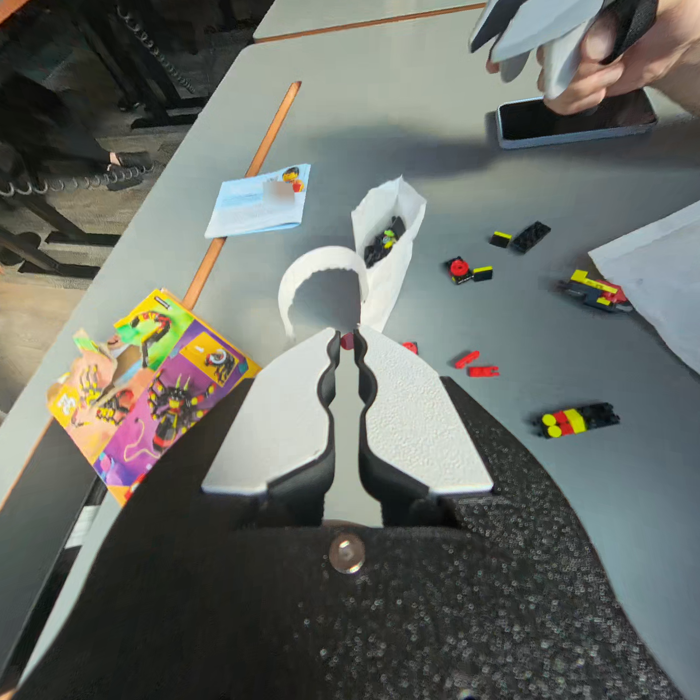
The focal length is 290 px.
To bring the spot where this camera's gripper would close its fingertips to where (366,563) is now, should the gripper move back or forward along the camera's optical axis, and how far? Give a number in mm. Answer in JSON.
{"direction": "back", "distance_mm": 96}

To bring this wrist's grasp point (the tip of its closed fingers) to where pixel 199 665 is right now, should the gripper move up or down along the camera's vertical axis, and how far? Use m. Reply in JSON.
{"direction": "down", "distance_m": 0.051}

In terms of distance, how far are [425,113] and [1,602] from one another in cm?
66.5

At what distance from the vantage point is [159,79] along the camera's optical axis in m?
1.954

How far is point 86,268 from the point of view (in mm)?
1488

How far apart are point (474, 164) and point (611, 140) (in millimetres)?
137

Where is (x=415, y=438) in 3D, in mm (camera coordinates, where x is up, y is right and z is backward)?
(-22, 17, -75)

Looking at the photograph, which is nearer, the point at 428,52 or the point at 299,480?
the point at 299,480

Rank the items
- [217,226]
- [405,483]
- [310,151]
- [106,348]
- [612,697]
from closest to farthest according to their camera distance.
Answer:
[612,697] → [405,483] → [106,348] → [217,226] → [310,151]

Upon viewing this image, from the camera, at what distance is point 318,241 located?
33.5cm

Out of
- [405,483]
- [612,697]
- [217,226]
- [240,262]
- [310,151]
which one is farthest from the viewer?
[310,151]

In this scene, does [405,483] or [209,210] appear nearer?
[405,483]

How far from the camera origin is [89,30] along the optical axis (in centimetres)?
190.6

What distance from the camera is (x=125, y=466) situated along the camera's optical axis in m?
0.222

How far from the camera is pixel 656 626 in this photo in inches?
6.63

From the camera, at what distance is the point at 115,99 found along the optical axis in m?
2.261

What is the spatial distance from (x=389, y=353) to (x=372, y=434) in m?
0.038

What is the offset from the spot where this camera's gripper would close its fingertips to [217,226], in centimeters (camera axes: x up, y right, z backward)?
(14.9, -16.8, -23.1)

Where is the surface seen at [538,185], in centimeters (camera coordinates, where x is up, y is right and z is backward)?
(17.1, 19.6, -30.6)

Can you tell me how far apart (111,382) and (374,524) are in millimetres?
251

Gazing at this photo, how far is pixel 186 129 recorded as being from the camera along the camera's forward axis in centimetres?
189.6

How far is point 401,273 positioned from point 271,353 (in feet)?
0.478

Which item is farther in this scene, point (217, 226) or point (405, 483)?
point (217, 226)

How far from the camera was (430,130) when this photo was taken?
37.1 cm

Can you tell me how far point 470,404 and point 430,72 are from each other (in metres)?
0.538

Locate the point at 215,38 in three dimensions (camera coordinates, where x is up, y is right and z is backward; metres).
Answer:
(2.460, -1.063, -2.316)

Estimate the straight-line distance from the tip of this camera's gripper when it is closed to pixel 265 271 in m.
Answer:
0.225
